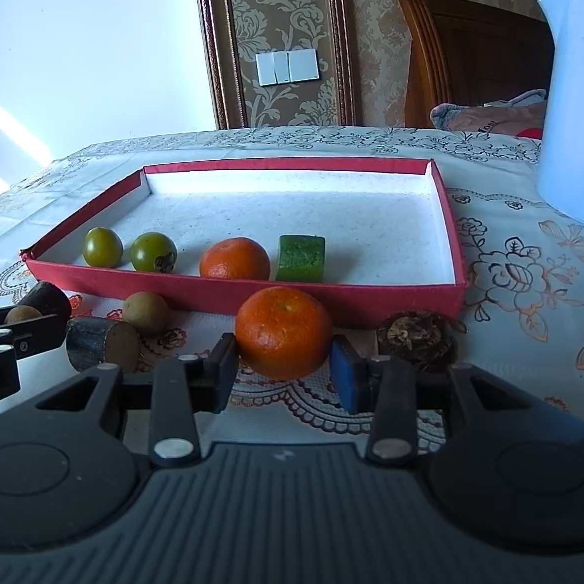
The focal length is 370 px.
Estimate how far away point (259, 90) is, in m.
0.936
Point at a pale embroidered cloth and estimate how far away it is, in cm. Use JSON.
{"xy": [578, 314], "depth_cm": 17.5}
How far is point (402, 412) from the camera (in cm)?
6.8
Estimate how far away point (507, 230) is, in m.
0.268
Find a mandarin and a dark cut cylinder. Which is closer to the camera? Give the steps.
Mandarin: at (284, 328), depth ≈ 13.4 cm
Dark cut cylinder: at (95, 341), depth ≈ 17.2 cm
Comparison: 13.4 < 17.2
Closer to the camera: mandarin
